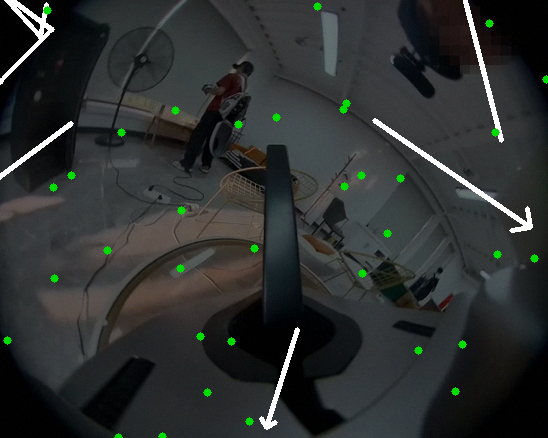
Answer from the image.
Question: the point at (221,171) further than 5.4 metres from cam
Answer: No.

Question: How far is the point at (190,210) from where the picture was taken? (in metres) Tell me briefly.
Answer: Roughly 0.9 metres from the viewpoint.

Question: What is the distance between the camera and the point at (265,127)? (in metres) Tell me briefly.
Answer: 2.8 metres or so.

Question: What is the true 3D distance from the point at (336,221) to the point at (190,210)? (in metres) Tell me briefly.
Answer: About 1.8 metres.

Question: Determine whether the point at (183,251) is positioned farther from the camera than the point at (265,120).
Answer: No.

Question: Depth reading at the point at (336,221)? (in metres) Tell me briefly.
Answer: 1.8 metres, roughly.

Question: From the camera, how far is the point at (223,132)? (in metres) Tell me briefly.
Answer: Roughly 1.3 metres from the viewpoint.

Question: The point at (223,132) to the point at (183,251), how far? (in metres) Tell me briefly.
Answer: Somewhere around 1.6 metres.

